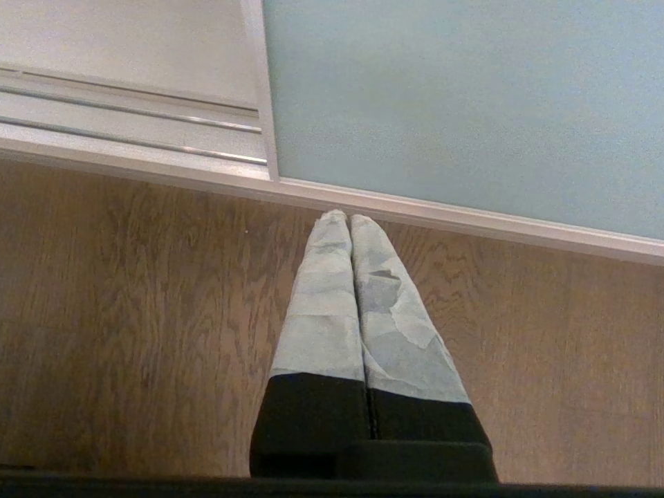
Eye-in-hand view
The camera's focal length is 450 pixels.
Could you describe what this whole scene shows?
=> The camera looks down at a floor beside a pale blue-green panel with a light frame, which looks like a sliding door. To the left of the panel is an opening with parallel tracks along its edge. Two tapered gripper fingers reach in from the bottom of the view.
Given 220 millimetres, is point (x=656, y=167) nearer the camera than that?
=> No.
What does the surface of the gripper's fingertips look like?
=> Wrinkled, overlapping, tape-like wrapping
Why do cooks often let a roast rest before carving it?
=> Resting helps the meat hold on to its juices when it is sliced.
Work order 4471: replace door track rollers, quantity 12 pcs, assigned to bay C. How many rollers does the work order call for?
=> The work order calls for 12 pcs.
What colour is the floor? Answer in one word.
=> Brown
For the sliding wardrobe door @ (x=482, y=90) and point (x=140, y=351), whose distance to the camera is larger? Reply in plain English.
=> I think point (x=140, y=351).
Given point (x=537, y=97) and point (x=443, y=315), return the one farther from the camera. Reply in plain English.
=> point (x=443, y=315)
